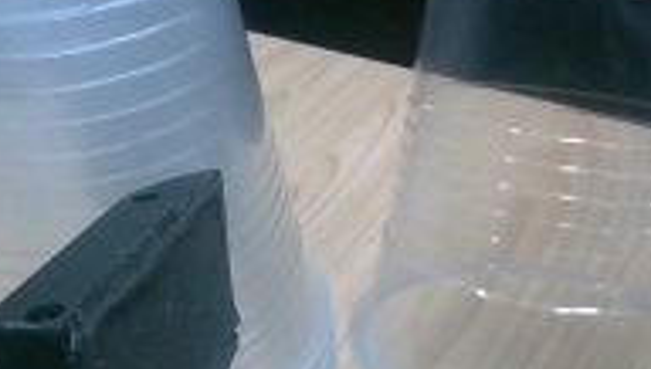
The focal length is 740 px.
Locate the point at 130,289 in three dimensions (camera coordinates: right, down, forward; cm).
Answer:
(-2.2, 1.2, 9.1)

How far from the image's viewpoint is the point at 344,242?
1.076 feet

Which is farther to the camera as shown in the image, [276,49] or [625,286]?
[276,49]

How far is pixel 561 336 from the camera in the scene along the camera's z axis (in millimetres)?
86

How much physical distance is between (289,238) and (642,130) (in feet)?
0.268

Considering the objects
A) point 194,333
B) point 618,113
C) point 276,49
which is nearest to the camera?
point 618,113

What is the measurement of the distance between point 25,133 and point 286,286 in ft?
0.183

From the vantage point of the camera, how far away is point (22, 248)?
0.408 feet

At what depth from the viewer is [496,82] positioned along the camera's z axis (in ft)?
0.286

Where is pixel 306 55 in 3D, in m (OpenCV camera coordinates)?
(-0.010, -0.083, 0.486)

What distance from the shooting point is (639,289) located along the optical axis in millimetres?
85

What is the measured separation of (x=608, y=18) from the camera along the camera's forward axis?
79mm

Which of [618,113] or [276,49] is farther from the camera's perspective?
[276,49]

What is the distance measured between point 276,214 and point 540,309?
2.61 inches

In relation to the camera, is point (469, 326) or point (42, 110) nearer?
point (469, 326)

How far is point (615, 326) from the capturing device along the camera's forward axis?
86 millimetres

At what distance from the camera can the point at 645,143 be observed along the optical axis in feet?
0.267

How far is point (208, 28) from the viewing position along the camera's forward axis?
4.67 inches

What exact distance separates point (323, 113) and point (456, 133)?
1.101 feet

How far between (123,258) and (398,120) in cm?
32.7

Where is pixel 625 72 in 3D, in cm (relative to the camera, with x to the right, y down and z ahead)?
(3.4, -1.3, 8.0)

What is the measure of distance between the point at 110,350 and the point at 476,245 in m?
0.044

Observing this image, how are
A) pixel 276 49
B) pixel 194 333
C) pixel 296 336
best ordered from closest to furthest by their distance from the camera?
pixel 194 333
pixel 296 336
pixel 276 49
